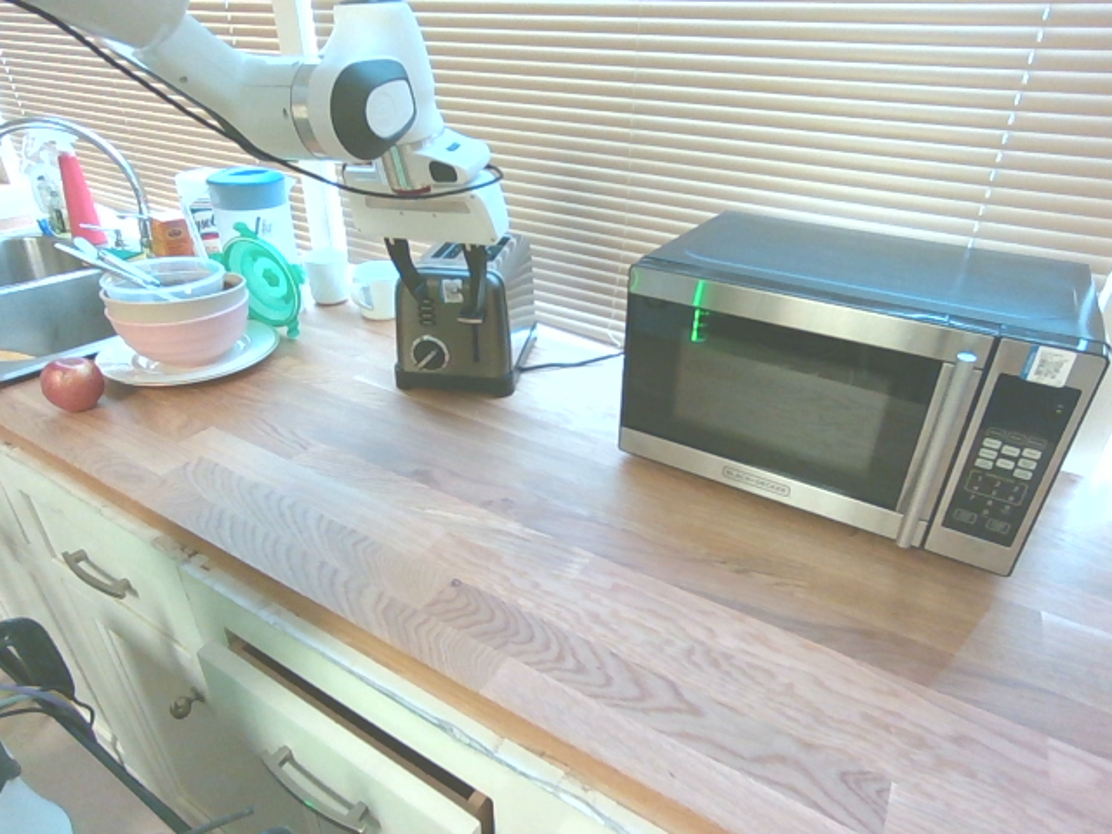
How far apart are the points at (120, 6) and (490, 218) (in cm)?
38.7
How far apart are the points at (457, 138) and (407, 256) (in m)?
0.168
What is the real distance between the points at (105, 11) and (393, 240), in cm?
42.8
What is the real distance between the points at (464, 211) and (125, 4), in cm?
38.0
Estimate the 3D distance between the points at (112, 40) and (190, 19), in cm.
13.4
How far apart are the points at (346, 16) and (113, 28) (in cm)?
24.1
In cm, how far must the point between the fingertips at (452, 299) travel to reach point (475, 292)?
5.0
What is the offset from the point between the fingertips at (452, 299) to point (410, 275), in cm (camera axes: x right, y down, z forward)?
-5.1, -2.8, -1.6
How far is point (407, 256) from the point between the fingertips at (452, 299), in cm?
7.8
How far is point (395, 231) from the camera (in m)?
0.828
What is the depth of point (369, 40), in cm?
63.1
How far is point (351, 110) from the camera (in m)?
0.610
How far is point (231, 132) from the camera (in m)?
0.666
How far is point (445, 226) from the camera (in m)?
0.793
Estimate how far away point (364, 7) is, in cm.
63.3
